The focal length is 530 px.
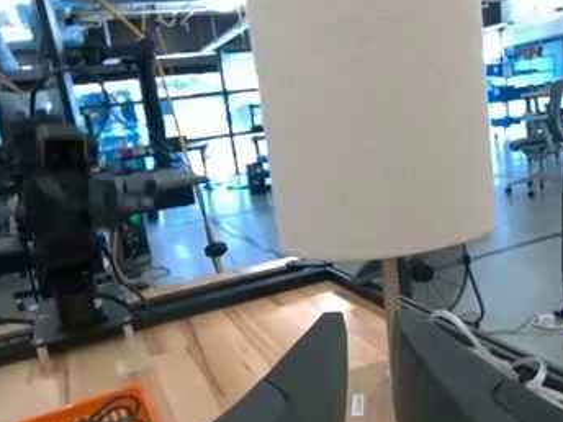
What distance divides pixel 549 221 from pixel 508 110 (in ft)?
4.961

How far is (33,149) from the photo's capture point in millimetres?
628

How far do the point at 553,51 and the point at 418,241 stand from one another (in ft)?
18.570

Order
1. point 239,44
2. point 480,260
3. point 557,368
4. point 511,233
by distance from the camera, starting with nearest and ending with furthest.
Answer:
point 557,368 → point 480,260 → point 511,233 → point 239,44

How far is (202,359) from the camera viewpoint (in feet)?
2.039

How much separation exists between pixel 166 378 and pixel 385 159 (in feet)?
1.291

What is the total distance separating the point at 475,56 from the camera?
315mm

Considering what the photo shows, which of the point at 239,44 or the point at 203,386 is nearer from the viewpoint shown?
the point at 203,386

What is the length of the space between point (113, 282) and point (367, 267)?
394mm

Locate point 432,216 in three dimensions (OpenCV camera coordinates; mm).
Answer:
(91, 4, 312)

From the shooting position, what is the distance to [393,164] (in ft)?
1.021

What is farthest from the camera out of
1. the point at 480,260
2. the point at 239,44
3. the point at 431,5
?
the point at 239,44

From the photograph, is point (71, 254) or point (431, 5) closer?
point (431, 5)

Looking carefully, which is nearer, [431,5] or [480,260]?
[431,5]

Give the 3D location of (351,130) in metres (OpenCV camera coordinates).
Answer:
(0.042, -0.047, 0.313)

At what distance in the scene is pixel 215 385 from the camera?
1.813ft

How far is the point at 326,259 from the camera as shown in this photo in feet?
1.099

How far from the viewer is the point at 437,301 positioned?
2.511 meters

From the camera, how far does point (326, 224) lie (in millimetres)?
332

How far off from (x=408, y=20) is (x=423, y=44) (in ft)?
0.052

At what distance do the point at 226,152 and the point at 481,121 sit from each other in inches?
210.43

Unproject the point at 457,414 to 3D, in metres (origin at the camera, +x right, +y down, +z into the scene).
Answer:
(0.023, 0.026, 0.065)

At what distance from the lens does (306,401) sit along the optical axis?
6.5 centimetres
